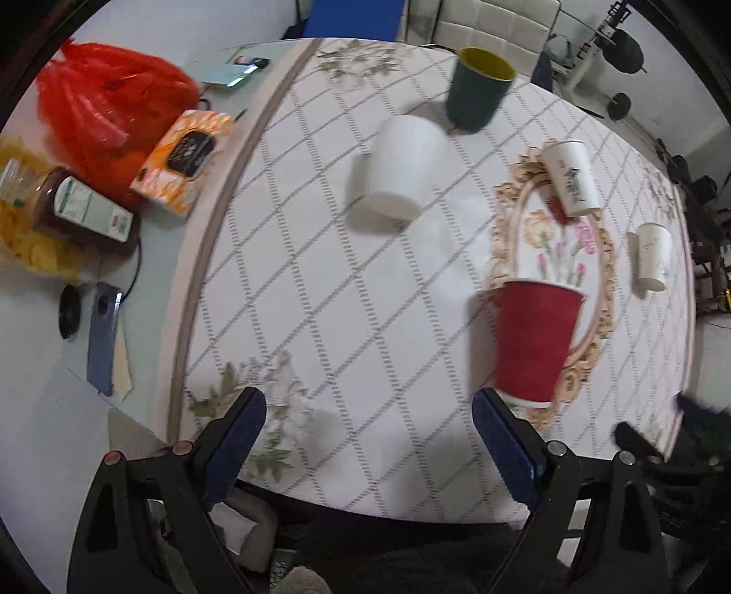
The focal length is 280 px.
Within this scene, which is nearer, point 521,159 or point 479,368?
point 479,368

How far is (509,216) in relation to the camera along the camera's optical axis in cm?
28.4

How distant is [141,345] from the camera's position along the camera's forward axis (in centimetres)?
26.8

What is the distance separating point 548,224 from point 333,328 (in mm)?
287

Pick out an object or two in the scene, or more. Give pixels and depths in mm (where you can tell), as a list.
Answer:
- round table (320, 320): 273 mm
- dark green cup (478, 89): 218 mm
- red paper cup (535, 341): 204 mm
- orange box (183, 160): 237 mm
- bottle (82, 210)
- red plastic bag (110, 110)

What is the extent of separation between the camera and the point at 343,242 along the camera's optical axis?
11.05 inches

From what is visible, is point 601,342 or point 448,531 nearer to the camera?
point 448,531

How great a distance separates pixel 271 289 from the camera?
27.6 centimetres

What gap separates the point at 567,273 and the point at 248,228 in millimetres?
382

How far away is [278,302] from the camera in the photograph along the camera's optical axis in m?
0.27

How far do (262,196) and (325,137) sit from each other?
107 mm

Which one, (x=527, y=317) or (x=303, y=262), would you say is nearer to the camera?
(x=527, y=317)

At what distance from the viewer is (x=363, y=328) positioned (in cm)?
27.2

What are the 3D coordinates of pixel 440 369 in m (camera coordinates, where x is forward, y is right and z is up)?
(0.268, 0.072, -0.060)

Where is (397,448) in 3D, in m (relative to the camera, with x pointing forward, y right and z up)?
(0.259, 0.030, -0.142)

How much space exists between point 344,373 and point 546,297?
0.648 ft

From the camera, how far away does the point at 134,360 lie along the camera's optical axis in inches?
10.47

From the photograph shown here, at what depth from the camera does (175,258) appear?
0.28 metres
